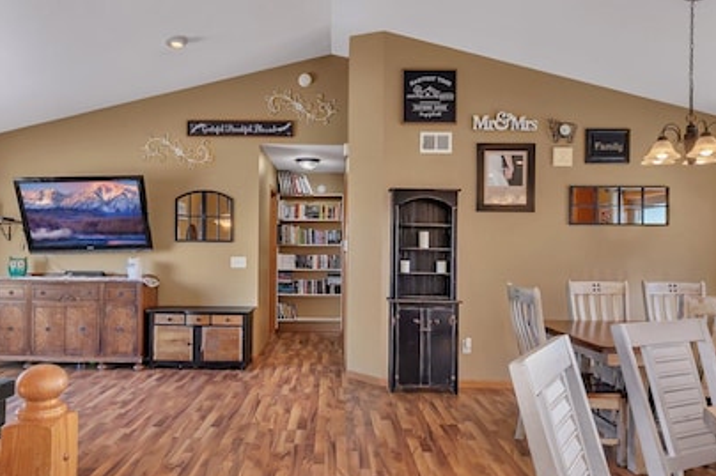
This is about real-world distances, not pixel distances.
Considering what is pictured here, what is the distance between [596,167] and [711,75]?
1101 mm

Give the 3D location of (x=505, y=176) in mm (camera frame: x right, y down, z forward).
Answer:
(1340, -562, 5215)

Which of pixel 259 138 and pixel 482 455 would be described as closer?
pixel 482 455

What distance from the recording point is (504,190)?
5211mm

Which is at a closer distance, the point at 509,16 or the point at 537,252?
the point at 509,16

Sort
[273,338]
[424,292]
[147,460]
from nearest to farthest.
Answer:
[147,460]
[424,292]
[273,338]

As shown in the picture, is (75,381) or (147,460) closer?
(147,460)

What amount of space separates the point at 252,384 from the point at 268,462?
1938 mm

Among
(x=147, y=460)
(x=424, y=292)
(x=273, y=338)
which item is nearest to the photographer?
(x=147, y=460)

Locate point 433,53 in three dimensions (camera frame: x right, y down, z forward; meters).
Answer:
(0.68, -1.68, 5.21)

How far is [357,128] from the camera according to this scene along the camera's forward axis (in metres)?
5.24

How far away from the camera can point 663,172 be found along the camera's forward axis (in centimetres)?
529

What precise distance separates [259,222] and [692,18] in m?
4.22

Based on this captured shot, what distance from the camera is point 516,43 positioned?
4.81 metres

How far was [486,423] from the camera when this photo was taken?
13.1ft

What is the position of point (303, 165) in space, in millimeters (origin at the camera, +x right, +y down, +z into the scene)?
(-723, -953, 7397)

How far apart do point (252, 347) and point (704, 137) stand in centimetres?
436

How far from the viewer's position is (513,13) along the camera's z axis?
432cm

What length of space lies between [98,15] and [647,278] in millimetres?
5114

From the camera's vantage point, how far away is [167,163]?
19.8 feet

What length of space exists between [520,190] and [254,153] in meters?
2.78

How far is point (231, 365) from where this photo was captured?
5575mm

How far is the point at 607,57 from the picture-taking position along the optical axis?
4685mm
